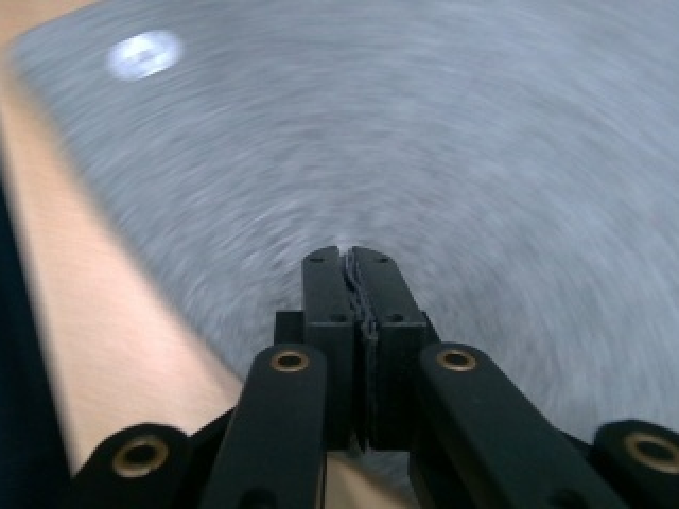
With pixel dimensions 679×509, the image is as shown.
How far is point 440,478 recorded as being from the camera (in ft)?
0.218

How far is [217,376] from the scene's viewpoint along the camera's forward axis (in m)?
0.104

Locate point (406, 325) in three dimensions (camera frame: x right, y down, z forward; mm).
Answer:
(11, 12, 77)

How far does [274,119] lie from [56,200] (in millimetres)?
74

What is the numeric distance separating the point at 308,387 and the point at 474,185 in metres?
0.093

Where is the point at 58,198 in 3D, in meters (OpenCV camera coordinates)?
(-0.087, -0.017, 0.137)

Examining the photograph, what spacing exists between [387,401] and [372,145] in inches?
3.58

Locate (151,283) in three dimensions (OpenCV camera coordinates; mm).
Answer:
(-50, 8, 118)

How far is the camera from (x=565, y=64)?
0.168 m

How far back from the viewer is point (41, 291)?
4.71 inches

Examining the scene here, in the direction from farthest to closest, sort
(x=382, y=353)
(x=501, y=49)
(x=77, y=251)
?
1. (x=501, y=49)
2. (x=77, y=251)
3. (x=382, y=353)

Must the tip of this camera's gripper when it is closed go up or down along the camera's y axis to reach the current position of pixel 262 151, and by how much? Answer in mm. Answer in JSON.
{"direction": "up", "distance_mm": 39}

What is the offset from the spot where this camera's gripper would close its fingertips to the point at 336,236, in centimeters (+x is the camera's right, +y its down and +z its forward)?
(-0.2, -1.1, 1.5)

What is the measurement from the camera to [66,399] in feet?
0.354

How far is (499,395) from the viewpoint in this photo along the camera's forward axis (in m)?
0.063

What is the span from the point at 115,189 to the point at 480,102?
121mm

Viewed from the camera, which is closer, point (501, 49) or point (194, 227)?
point (194, 227)

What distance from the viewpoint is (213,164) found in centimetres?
13.9

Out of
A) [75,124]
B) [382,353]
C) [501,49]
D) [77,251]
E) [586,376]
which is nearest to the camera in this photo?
[382,353]

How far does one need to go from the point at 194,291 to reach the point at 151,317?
1.2 centimetres

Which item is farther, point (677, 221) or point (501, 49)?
point (501, 49)

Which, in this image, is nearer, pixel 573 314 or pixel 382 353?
pixel 382 353

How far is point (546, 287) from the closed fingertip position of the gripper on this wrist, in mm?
50

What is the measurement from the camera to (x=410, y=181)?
139mm

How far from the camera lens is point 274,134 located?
0.149m

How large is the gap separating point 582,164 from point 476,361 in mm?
98

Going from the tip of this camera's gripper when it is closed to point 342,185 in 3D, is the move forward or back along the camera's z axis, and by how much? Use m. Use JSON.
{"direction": "forward", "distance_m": 0.025}
